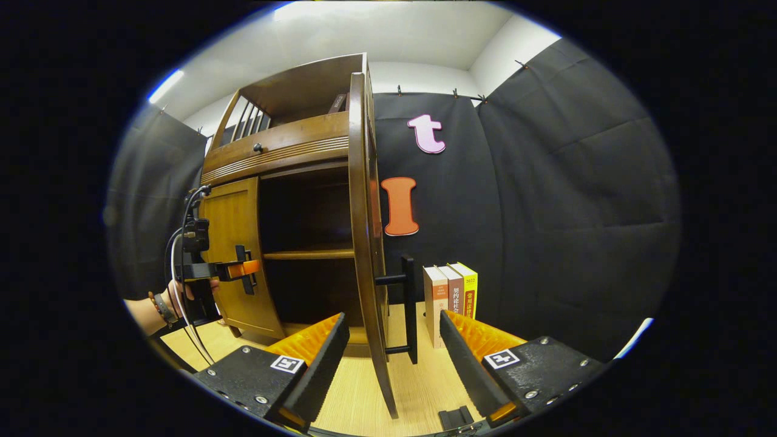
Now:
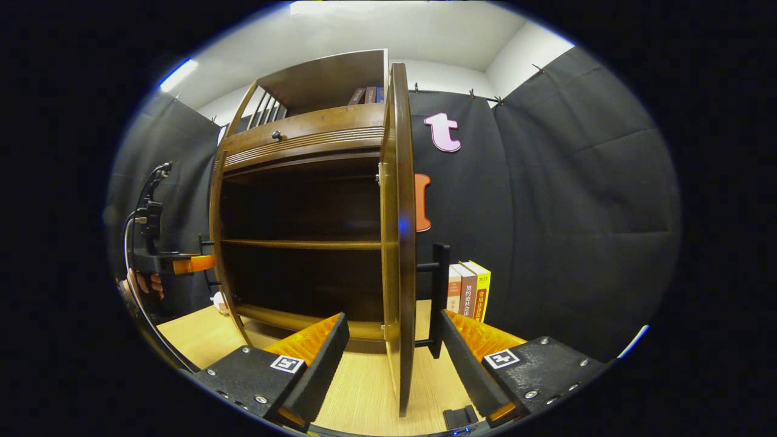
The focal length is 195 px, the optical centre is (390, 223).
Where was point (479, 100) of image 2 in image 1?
[462, 99]
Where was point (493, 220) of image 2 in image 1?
[481, 219]
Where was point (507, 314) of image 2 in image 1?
[502, 315]
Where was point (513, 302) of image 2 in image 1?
[507, 302]
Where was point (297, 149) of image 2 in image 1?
[279, 161]
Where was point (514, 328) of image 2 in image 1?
[512, 328]
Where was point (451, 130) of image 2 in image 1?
[435, 131]
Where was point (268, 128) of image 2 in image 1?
[250, 140]
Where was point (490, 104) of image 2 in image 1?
[474, 103]
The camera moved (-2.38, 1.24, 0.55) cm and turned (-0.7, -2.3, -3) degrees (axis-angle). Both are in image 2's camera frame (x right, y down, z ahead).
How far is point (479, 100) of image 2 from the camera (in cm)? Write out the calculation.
Match in image 1: (462, 99)
Lens distortion: too large to triangulate
Estimated depth ≈ 95.2 cm
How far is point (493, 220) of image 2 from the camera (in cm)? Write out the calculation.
Match in image 1: (481, 219)
Lens distortion: too large to triangulate
Estimated depth ≈ 92.9 cm
